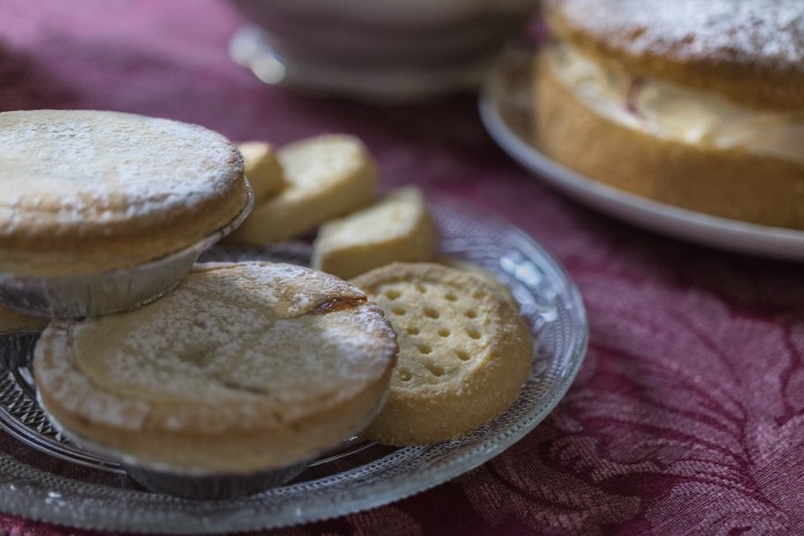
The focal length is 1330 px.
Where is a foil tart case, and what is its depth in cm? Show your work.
Pixel: (207, 477)
Edges: (65, 436), (356, 439)
Size in the image = sqrt((356 - 65)^2 + (439 - 436)^2) = 291 px
Real size: about 5.9 cm
Depth = focal length * real size / size in the image = 1330 * 5.9 / 291 = 27.0 cm
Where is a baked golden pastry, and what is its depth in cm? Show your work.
Pixel: (221, 370)
Edges: (41, 391), (394, 349)
Size in the image = sqrt((394 - 41)^2 + (391 - 349)^2) = 355 px
Real size: about 7.4 cm
Depth = focal length * real size / size in the image = 1330 * 7.4 / 355 = 27.7 cm
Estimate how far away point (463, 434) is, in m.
0.302
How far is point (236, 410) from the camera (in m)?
0.265
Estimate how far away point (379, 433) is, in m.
0.298
